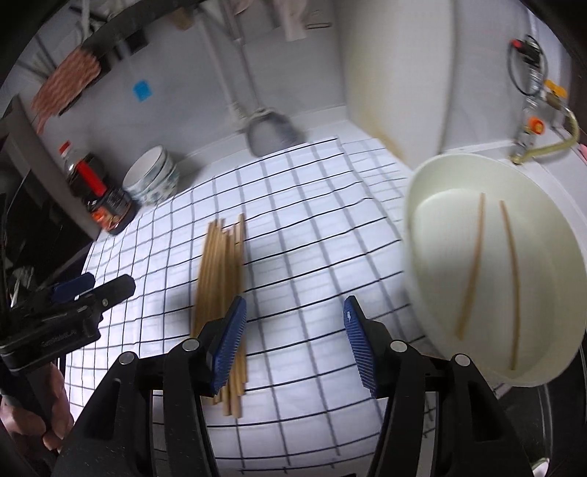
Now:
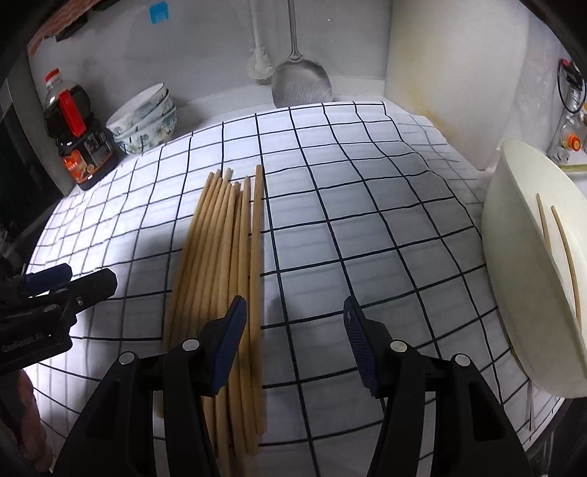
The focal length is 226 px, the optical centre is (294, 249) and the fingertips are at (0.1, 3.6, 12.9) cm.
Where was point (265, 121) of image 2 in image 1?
[245, 172]
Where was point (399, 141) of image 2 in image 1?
[348, 171]
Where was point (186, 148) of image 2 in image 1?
[190, 201]
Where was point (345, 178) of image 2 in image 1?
[300, 216]
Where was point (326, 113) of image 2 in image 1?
[290, 157]
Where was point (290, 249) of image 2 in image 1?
[262, 274]
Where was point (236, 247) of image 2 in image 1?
[229, 277]
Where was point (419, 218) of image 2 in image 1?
[350, 241]
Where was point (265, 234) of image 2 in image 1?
[246, 265]
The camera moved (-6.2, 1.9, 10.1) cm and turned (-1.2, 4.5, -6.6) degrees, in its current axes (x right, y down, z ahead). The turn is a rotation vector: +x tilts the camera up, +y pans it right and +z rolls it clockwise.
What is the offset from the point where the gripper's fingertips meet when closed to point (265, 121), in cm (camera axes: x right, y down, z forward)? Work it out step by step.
Match in image 1: (245, 172)
Lens distortion: too large to triangulate
Depth: about 26.8 cm
Right of the camera: about -3.9 cm
Down from the camera: about -17.2 cm
Offset = (right, down, depth) - fingertips = (-3.9, -17.2, 26.8) - (0.1, 3.6, 12.9) = (-4.0, -20.8, 13.9) cm
Between the fingers? no
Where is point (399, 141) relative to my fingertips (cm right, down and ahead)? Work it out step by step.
Match in image 1: (348, 171)
Lens distortion: too large to triangulate
Depth: about 25.5 cm
Right of the camera: about 14.1 cm
Down from the camera: about -14.6 cm
Offset = (right, down, depth) - fingertips = (14.1, -14.6, 25.5) - (0.1, 3.6, 12.9) = (14.0, -18.2, 12.6) cm
Between the fingers? no
